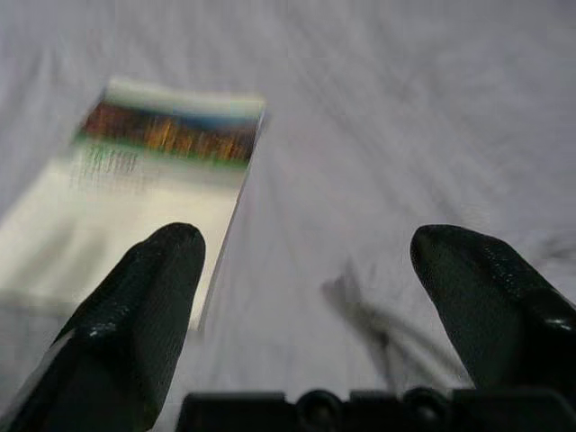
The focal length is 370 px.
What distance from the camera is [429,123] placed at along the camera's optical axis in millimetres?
460

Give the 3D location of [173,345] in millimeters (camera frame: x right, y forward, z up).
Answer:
(-25, 78, -28)

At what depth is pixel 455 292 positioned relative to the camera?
83 millimetres

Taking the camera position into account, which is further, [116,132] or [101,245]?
[116,132]

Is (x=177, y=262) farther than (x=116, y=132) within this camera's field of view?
No

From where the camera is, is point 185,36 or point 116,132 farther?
point 185,36

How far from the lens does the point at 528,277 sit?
69 mm

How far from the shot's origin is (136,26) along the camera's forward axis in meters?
0.555

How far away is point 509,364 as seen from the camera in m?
0.066

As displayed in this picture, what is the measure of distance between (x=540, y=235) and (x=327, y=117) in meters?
0.265

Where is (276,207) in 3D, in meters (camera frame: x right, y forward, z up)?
(-0.013, 0.364, 0.006)

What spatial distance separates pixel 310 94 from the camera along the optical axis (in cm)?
48.6

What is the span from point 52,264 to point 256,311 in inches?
7.24

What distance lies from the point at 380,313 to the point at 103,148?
0.335 metres

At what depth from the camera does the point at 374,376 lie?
10.69 inches

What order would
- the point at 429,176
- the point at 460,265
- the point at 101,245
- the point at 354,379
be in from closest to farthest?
1. the point at 460,265
2. the point at 354,379
3. the point at 101,245
4. the point at 429,176

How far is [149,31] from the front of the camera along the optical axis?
54.8cm

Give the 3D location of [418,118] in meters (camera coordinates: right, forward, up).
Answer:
(0.165, 0.466, 0.123)

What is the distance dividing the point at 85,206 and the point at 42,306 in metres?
0.100

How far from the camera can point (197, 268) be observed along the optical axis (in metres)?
0.100

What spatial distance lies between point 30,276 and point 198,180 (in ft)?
0.558

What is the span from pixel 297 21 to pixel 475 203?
42.6 centimetres

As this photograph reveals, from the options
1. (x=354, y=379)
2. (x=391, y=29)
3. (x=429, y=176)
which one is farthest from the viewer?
(x=391, y=29)
